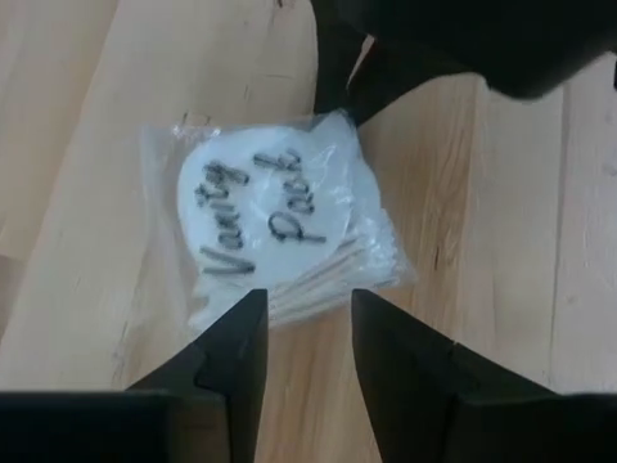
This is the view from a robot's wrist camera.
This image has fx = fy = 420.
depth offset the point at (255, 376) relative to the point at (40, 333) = -7.5 centimeters
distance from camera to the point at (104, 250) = 16.3 centimeters
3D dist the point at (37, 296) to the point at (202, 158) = 8.6 centimeters
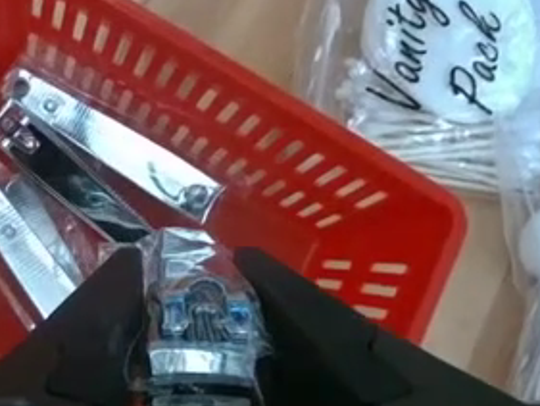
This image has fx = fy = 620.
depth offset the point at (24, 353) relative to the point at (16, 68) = -12.0 centimeters
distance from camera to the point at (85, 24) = 16.6 centimeters
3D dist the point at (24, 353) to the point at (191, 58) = 11.6 centimeters
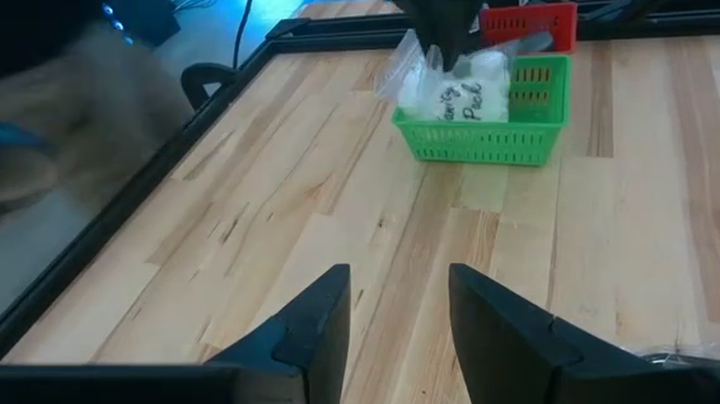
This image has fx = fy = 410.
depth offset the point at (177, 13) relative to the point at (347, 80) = 320.8 centimeters
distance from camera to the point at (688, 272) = 28.1 centimeters
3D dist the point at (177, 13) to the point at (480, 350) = 442.3 centimeters
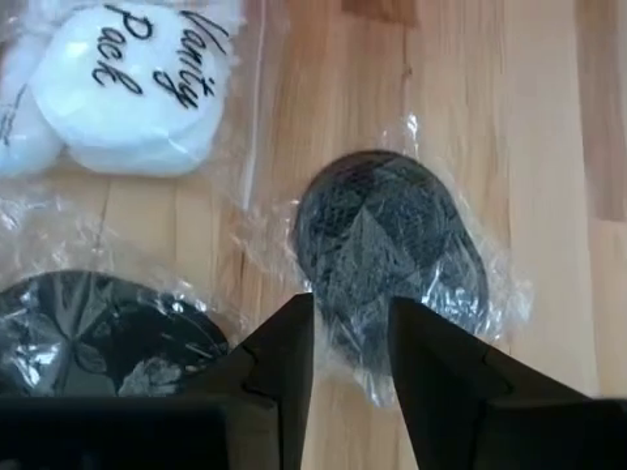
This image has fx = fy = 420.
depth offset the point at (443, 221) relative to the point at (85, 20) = 3.4 centimeters
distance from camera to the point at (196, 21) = 15.9 centimeters
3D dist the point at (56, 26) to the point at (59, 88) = 2.8 centimeters
